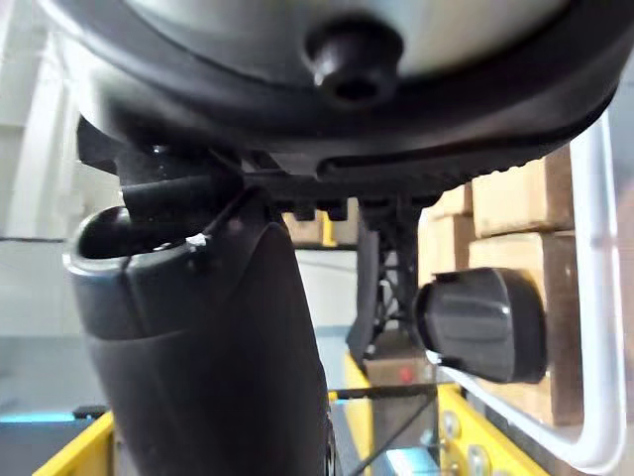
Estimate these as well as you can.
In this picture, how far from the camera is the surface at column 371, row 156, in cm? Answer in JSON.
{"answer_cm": 6.5}

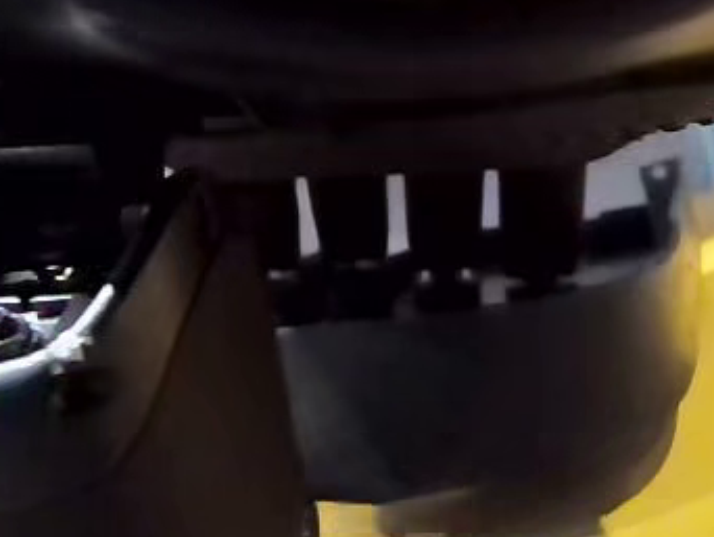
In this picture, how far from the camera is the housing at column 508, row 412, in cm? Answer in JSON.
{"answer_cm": 10.7}

